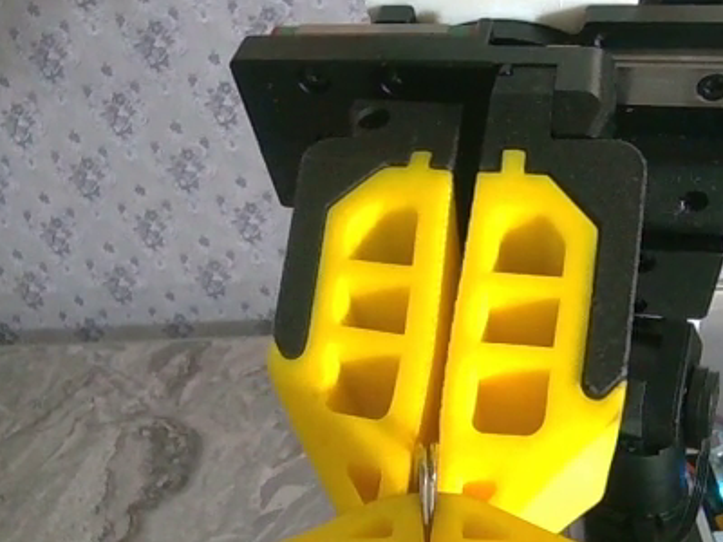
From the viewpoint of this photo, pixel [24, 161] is 0.801 meters away.
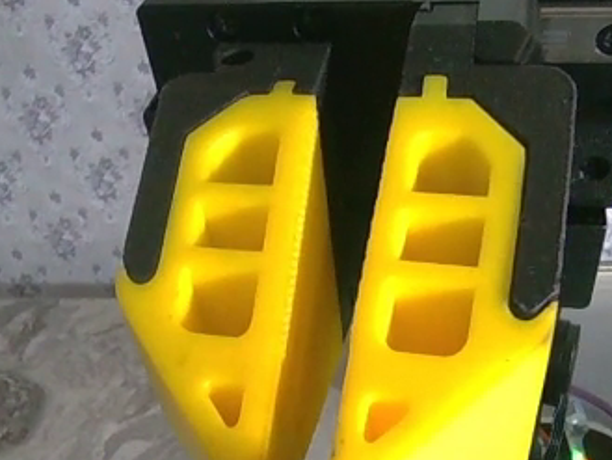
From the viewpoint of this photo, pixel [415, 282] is 0.097 meters away.
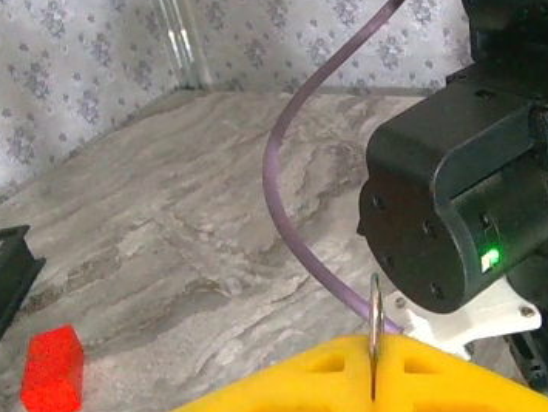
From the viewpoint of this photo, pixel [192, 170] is 0.722 meters away.
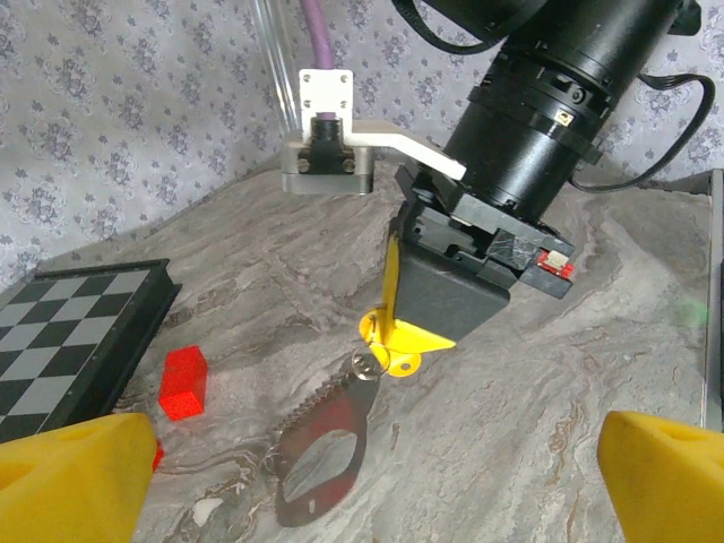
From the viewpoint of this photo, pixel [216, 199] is 0.752 meters away.
